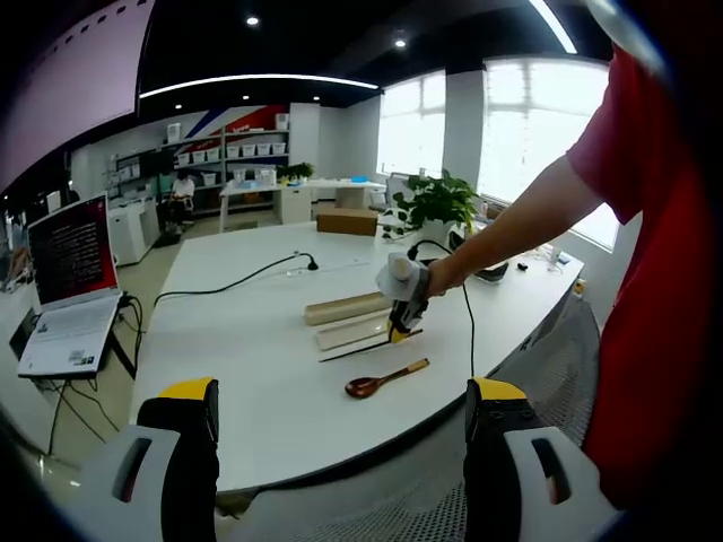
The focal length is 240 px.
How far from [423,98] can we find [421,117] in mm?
389

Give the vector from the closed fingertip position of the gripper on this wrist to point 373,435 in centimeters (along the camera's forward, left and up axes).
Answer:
(18.1, -3.3, -19.8)

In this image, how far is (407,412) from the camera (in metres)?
0.342

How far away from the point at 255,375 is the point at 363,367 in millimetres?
207

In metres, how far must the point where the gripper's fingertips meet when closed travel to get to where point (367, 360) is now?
0.351

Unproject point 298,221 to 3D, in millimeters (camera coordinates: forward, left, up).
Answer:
(3297, 777, 730)

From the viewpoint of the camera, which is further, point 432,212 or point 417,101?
point 417,101

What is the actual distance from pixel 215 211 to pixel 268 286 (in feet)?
17.756

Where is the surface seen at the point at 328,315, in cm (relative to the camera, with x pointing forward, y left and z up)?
(56.0, 6.0, -10.1)

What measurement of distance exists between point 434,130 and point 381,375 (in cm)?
394.5

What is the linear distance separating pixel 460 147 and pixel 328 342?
130.23 inches

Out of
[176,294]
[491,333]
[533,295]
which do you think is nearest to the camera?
[491,333]

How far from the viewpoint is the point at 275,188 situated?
306.1cm

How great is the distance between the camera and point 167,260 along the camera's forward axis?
108.02 inches

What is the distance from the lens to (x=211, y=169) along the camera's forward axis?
4783 millimetres

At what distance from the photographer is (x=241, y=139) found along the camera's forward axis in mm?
4898

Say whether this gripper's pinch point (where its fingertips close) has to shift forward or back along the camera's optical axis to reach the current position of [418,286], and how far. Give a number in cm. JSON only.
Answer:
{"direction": "forward", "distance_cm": 25.9}

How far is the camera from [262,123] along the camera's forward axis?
5010 millimetres

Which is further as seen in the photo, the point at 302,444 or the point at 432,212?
the point at 432,212

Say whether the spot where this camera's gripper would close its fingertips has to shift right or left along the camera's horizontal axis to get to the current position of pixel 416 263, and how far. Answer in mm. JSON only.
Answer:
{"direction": "right", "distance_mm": 105}

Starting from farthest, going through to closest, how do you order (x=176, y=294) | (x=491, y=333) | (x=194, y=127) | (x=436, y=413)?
(x=194, y=127), (x=176, y=294), (x=491, y=333), (x=436, y=413)

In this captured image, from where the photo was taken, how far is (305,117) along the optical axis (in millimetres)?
5217

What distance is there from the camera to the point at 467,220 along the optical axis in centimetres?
104.7

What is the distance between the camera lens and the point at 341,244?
3.417 feet

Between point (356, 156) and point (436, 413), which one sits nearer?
point (436, 413)

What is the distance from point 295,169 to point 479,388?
3804mm

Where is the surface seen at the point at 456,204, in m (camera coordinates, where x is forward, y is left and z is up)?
(1.007, -0.481, 0.317)
